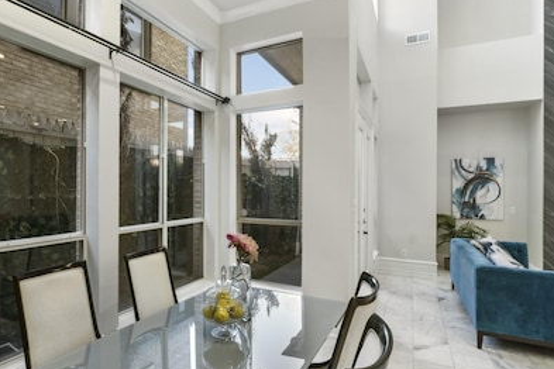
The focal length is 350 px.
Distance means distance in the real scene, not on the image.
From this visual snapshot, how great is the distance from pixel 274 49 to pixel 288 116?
791 mm

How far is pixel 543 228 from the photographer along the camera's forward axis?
637cm

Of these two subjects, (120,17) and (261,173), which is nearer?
(120,17)

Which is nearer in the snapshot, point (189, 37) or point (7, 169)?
point (7, 169)

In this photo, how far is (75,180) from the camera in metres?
2.43

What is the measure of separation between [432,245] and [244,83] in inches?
174

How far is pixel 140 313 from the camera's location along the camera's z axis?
210 centimetres

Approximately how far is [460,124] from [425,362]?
5426mm

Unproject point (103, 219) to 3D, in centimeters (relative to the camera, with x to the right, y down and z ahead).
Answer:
(-132, 26, 243)

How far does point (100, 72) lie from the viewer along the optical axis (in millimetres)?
2442

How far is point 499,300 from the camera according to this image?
343 cm

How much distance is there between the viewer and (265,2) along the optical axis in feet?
12.8

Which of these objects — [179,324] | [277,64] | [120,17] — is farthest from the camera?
[277,64]

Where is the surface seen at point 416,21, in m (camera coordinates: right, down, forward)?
(2.30, -2.79, 6.68)

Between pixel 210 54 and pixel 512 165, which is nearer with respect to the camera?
pixel 210 54

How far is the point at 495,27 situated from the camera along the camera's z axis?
704 centimetres

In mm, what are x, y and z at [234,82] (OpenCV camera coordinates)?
(-540, -1176, 4093)

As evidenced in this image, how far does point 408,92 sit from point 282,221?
4087mm

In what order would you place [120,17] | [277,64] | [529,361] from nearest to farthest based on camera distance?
[120,17]
[529,361]
[277,64]

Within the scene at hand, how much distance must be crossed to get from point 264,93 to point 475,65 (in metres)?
4.75

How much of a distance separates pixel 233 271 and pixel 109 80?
1703 mm

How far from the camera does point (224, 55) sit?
13.4 feet

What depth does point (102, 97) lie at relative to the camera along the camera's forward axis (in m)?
2.45
